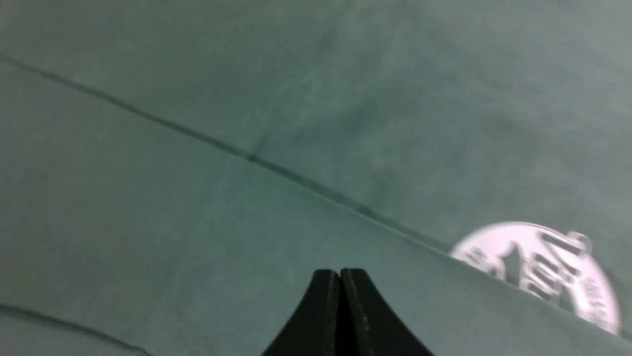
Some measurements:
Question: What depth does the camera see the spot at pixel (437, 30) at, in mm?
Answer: That's 241 millimetres.

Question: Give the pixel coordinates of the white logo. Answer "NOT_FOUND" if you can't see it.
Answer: (543, 272)

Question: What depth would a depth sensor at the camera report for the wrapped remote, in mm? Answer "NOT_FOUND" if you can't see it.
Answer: NOT_FOUND

